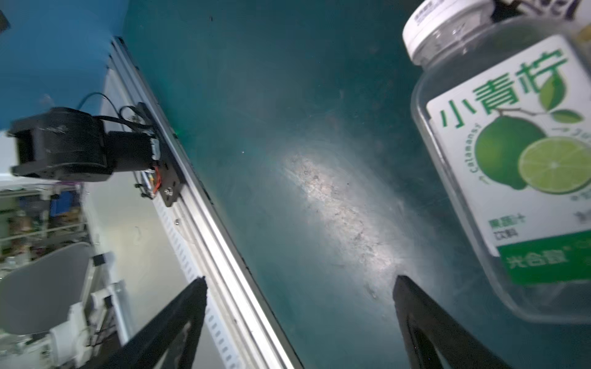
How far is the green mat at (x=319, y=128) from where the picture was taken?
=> 19.4 cm.
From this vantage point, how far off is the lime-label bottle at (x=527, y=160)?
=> 9.7 cm.
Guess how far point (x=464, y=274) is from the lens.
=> 14.0 cm.
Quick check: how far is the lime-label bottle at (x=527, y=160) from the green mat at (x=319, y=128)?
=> 13.5 cm.
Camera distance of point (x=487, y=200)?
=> 10.6 cm.
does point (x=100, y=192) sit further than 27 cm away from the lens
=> Yep.
